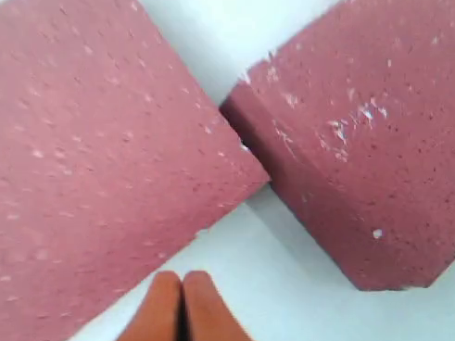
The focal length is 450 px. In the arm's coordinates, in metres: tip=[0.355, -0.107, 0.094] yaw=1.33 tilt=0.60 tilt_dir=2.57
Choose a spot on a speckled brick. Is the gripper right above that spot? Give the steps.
Speckled brick: pixel (358, 114)
Spot straight below the gripper: (131, 294)
Offset right in the picture ≈ 0.093 m
Offset up in the picture ≈ 0.079 m
Picture right, in the arm's axes = (cos(yaw), sin(yaw)) = (cos(1.33), sin(1.33)) = (0.238, 0.971)
Picture up, in the arm's axes = (-sin(yaw), cos(yaw)) = (-0.971, 0.238)
Move = offset right * picture right + offset up * picture up = 0.093 * (0.238, 0.971) + 0.079 * (-0.971, 0.238) = (-0.055, 0.109) m
Goal = tip + move = (0.355, -0.107) + (-0.055, 0.109) = (0.300, 0.002) m
Length of the move = sqrt((-0.055)^2 + 0.109^2) = 0.122 m
Lined up (within 0.02 m)? 0.122 >= 0.02, so no
